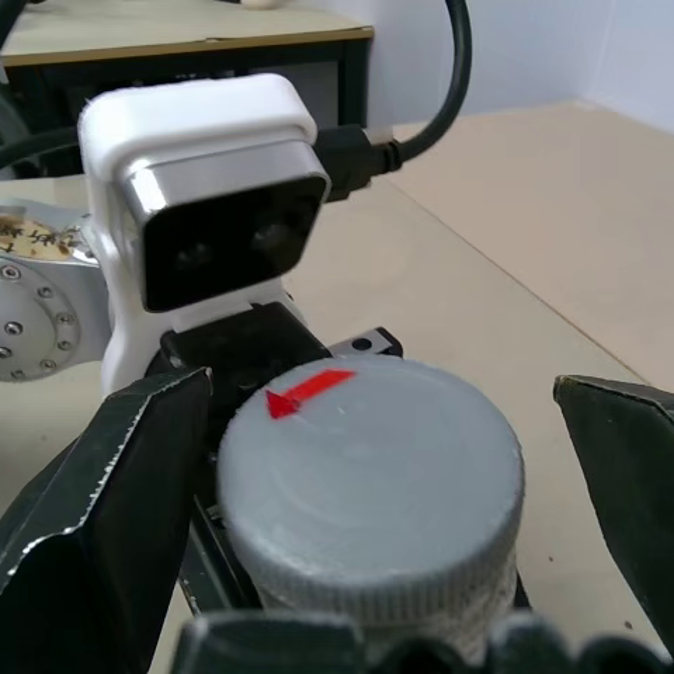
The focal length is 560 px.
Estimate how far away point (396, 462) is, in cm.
7.7
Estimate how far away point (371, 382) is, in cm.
9.1
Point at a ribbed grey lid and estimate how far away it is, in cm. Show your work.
Position in the image: (371, 504)
Edge pixels: (221, 498), (522, 481)
Apparent span = sqrt((522 - 221)^2 + (498 - 481)^2) = 301 px
True span: about 4.2 cm
Depth = focal length * true span / apparent span = 560 * 4.2 / 301 = 7.8 cm
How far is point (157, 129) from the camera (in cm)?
9.9
